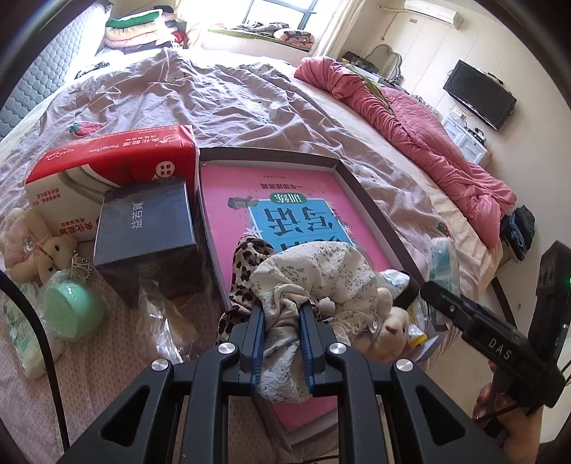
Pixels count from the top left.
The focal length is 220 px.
Question: What's the range from the camera to point (278, 62) in mm? Roughly is fine. Number only.
Answer: 1259

Question: How long would a straight line from point (141, 295) to point (190, 242) be in mm? Roughly is fine. Number only.
Answer: 49

Question: What's the range from the camera to point (141, 295) in mm? Roughly is fine. Number only.
Answer: 116

